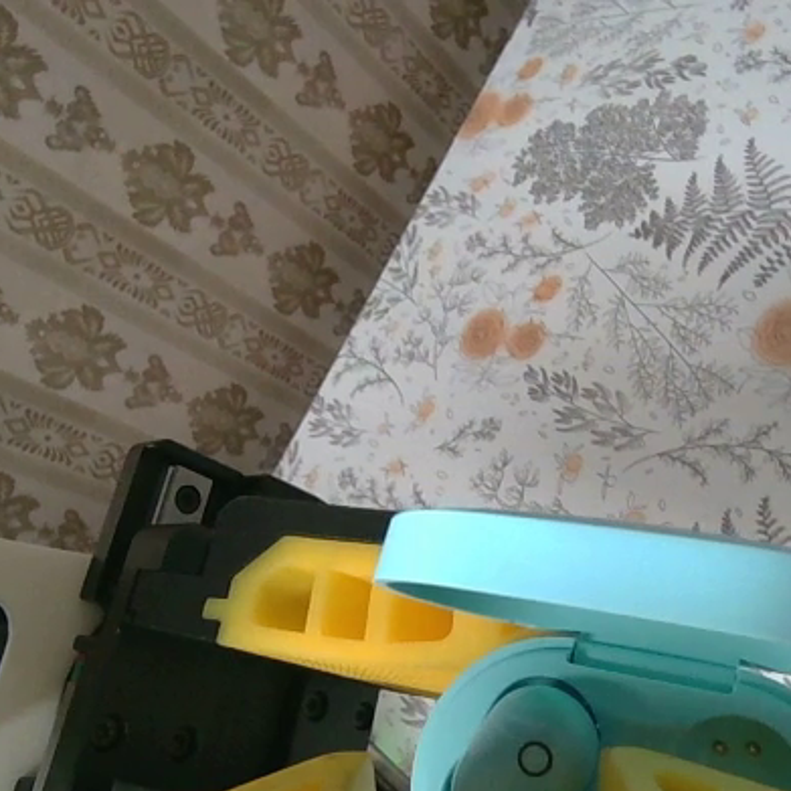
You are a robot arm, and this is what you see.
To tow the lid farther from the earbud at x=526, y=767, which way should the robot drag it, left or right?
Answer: right
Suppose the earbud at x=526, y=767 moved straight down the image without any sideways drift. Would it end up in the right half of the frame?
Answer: yes
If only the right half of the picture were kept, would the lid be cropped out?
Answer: no
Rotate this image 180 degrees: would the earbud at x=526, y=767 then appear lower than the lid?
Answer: no
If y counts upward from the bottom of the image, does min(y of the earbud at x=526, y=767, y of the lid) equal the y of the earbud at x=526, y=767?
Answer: yes
